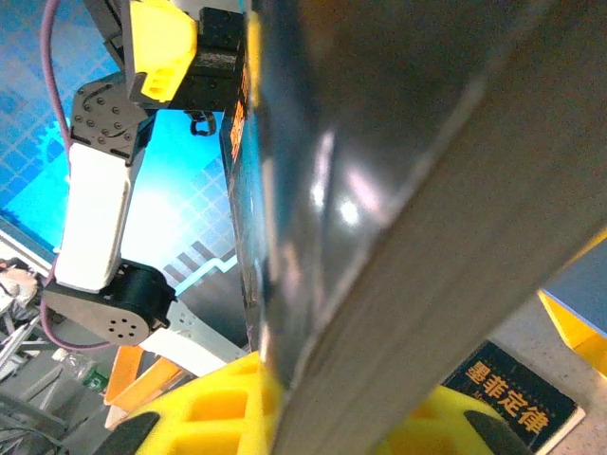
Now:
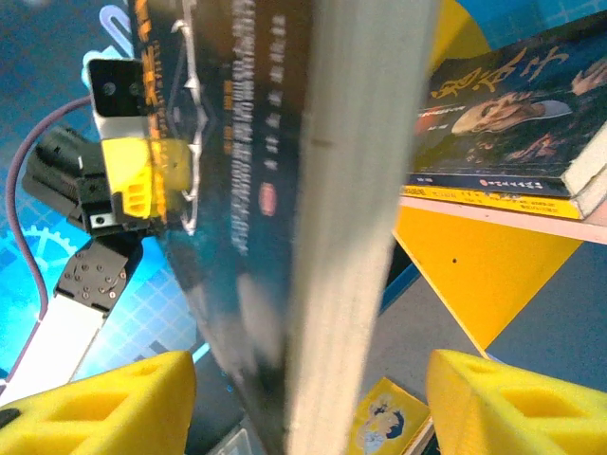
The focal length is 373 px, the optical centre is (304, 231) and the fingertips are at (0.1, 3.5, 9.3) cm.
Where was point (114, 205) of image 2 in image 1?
[134, 82]
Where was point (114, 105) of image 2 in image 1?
out of view
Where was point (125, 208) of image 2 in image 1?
[144, 88]
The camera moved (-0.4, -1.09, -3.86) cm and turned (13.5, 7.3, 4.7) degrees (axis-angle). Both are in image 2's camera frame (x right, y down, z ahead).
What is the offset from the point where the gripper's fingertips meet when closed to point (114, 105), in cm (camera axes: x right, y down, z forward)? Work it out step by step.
Match in image 1: out of view, so can't triangulate
Estimated depth ~ 27.1 cm
Right of the camera ~ -14.0 cm
Down from the camera ~ -9.3 cm
Offset = (right, down, depth) - fingertips = (-14.0, -9.3, 27.1) - (0.1, 3.5, 9.3) = (-14.1, -12.8, 17.8) cm
Between the fingers? no
